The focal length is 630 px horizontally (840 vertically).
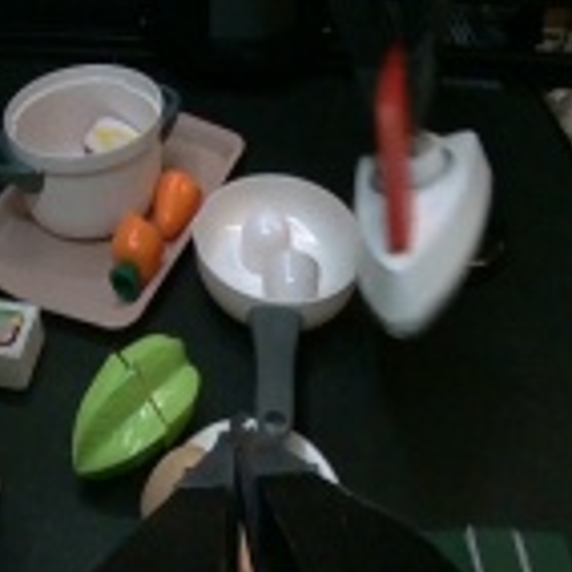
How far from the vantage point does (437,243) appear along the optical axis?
1.095 feet

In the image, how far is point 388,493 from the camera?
1.279ft

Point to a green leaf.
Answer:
(143,404)

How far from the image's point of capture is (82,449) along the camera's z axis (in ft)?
1.149

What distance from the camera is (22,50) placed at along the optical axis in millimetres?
723

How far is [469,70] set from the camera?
0.772m

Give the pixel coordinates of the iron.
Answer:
(416, 211)

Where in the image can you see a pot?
(82,163)
